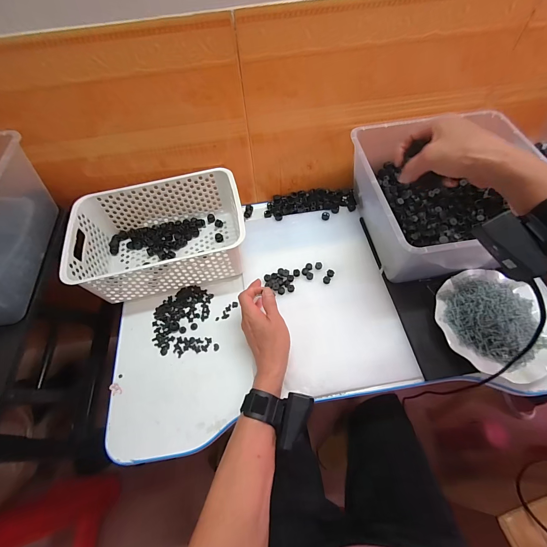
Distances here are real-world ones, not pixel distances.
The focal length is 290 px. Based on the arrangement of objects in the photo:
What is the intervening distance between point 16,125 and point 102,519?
1048mm

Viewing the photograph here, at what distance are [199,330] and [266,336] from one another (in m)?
0.16

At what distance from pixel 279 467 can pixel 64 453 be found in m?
0.69

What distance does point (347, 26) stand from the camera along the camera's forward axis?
0.42 meters

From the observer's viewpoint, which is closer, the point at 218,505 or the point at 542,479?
the point at 218,505

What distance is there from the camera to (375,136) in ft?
1.89

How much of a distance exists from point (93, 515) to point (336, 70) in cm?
124.7

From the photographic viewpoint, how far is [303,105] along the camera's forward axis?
1.703ft

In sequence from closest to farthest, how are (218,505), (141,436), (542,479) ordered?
(218,505), (141,436), (542,479)

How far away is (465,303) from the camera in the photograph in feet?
1.56

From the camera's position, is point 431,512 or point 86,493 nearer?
point 431,512

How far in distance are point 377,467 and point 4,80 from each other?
2.796 feet

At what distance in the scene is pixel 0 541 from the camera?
63.6 centimetres

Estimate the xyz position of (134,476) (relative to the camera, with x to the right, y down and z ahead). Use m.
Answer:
(-0.445, 0.651, 0.940)

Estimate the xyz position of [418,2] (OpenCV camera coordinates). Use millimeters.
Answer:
(203, -380, 410)

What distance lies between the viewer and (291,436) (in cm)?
37.7

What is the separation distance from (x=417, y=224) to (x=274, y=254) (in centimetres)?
28.8

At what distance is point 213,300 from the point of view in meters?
0.56

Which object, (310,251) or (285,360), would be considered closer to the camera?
(285,360)

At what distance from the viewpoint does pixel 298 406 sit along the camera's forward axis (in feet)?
1.28

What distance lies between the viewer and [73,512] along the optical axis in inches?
31.49

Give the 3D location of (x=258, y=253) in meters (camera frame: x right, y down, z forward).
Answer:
(-0.032, -0.043, 0.612)

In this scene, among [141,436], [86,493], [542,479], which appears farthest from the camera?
[86,493]
